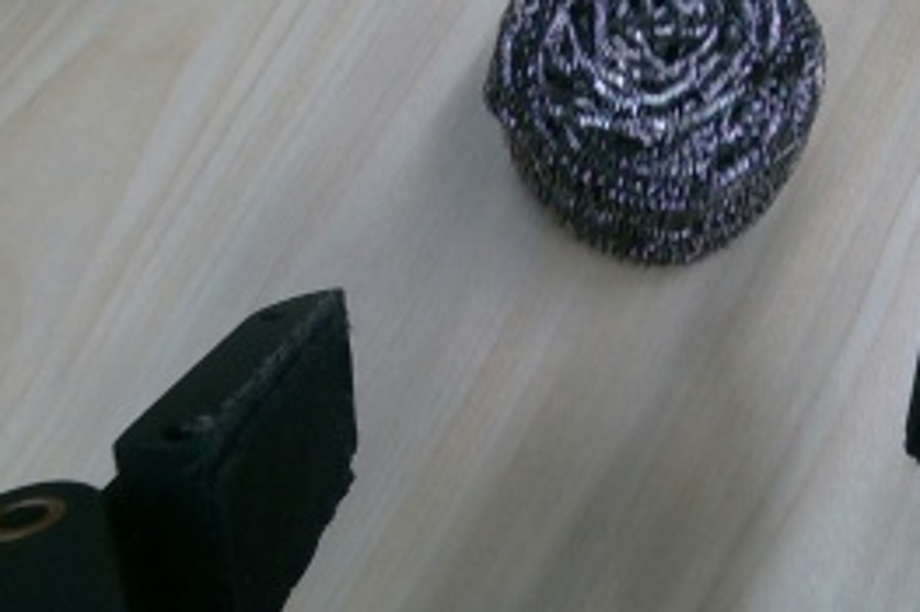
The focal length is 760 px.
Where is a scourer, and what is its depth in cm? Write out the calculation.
Pixel: (659, 82)
Opposite edges: (504, 11), (795, 156)
Apparent span = √((795 - 504)² + (156 - 11)²) = 325 px
Real span ≈ 5.5 cm
Depth = focal length · real span / apparent span = 760 · 5.5 / 325 = 12.9 cm
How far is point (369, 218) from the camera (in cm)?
15.8
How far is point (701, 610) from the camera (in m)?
0.14
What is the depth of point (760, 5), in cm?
12.7
